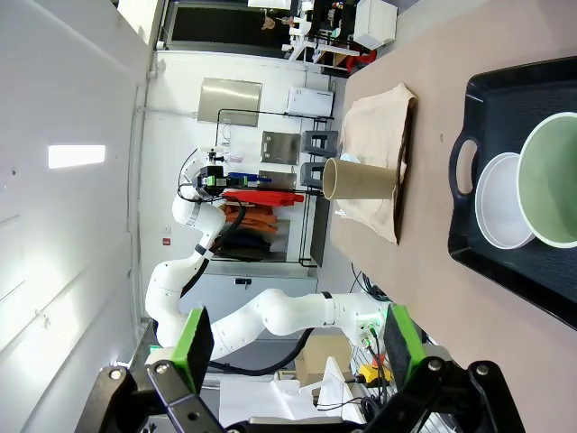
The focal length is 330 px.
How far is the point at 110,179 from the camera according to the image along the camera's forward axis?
3.28 m

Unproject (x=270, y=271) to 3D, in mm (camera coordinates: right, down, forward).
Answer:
(-300, 637, 4476)

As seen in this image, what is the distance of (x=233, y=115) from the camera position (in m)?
4.27

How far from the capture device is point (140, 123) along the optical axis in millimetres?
4028

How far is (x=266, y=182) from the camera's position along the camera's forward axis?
443.9 cm

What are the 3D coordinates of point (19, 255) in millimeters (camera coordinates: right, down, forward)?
(-1759, 198, 1571)

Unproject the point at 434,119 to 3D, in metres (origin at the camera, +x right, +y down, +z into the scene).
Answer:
(0.271, -0.202, 0.565)

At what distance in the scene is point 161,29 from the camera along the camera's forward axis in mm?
3826

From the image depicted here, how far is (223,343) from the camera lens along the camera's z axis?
39.85 inches

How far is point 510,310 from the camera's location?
362 mm

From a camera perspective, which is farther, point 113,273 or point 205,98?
point 205,98

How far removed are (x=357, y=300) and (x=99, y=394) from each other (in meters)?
0.99

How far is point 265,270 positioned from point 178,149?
2084mm

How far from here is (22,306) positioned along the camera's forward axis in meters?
1.56

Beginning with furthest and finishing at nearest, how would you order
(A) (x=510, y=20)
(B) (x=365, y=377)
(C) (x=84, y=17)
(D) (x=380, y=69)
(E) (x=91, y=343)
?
(E) (x=91, y=343), (C) (x=84, y=17), (B) (x=365, y=377), (D) (x=380, y=69), (A) (x=510, y=20)

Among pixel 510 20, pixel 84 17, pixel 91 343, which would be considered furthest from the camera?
pixel 91 343

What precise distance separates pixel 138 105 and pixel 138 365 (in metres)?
3.53

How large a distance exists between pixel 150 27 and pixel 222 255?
10.751 feet

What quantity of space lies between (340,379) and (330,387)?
0.370 ft

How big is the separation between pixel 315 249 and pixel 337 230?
347.0 centimetres

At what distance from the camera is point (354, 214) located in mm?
905

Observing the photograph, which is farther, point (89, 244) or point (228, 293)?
point (228, 293)

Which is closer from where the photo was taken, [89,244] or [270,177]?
[89,244]
